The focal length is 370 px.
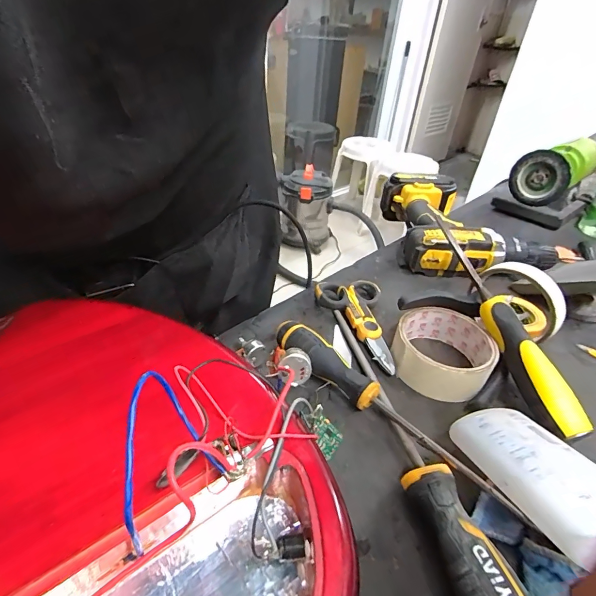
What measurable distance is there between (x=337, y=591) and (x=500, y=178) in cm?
276.4

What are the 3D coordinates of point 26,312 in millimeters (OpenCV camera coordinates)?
(-204, 11, 280)

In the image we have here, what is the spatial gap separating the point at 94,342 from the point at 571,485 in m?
0.31

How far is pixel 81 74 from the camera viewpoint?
143 mm

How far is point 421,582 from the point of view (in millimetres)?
213

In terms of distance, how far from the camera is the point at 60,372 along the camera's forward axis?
0.24m

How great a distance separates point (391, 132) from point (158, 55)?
109.01 inches

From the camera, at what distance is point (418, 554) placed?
22.4 centimetres

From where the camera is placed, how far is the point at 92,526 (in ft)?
0.57

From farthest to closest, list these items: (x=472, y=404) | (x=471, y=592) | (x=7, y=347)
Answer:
(x=472, y=404), (x=7, y=347), (x=471, y=592)

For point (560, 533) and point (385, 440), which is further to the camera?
point (385, 440)

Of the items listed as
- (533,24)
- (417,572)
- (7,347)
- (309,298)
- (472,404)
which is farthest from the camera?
(533,24)

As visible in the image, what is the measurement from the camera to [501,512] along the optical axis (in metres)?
0.24

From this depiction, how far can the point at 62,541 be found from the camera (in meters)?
0.17

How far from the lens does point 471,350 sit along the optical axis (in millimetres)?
362

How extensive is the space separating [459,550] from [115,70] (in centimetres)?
29.2

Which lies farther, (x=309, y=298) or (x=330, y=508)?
(x=309, y=298)

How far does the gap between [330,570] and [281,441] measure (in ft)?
0.21

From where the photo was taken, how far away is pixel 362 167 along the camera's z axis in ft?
8.78

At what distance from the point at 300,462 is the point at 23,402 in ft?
0.56

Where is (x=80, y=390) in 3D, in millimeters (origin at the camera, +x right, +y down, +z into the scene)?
(-137, 58, 234)

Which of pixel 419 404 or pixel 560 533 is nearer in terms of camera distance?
pixel 560 533

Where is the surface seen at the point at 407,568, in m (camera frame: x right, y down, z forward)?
(0.064, 0.159, 0.219)
